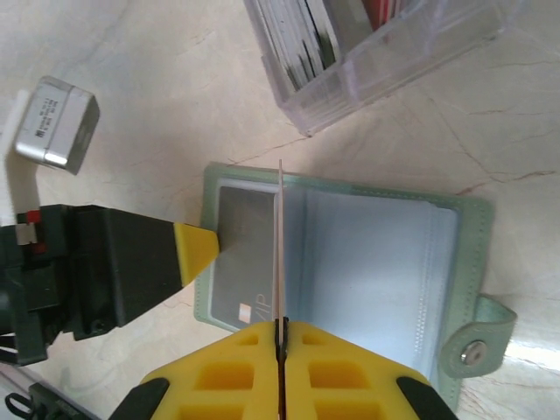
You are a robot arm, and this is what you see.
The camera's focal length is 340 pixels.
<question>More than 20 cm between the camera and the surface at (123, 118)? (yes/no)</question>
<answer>Yes.</answer>
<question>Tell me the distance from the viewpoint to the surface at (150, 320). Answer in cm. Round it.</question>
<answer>29 cm.</answer>
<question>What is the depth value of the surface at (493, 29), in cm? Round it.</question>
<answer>13 cm.</answer>
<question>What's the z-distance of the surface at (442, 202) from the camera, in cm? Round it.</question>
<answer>15 cm.</answer>
